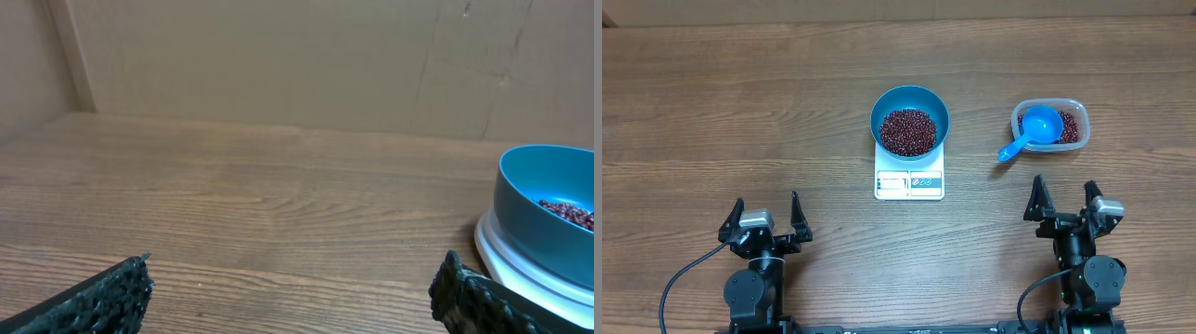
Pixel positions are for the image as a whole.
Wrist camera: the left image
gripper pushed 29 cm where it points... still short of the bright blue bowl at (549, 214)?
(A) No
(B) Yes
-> (A) No
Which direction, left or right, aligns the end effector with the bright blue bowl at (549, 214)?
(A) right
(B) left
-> (A) right
